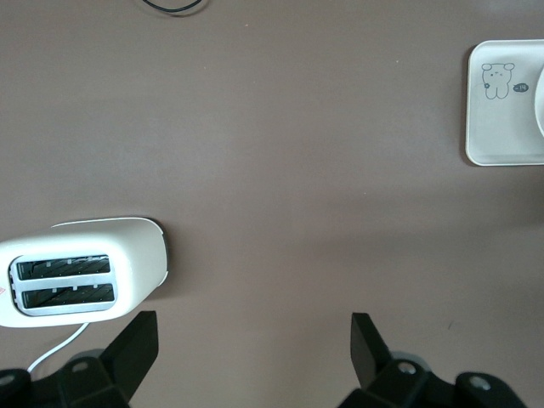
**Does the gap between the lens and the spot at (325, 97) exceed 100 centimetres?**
No.

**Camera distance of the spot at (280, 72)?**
About 58.7 centimetres.

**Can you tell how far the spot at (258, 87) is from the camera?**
I'd estimate 58.9 centimetres.

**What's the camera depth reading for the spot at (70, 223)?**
Roughly 60.3 centimetres.

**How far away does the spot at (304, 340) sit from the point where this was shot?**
64.0 centimetres or so.

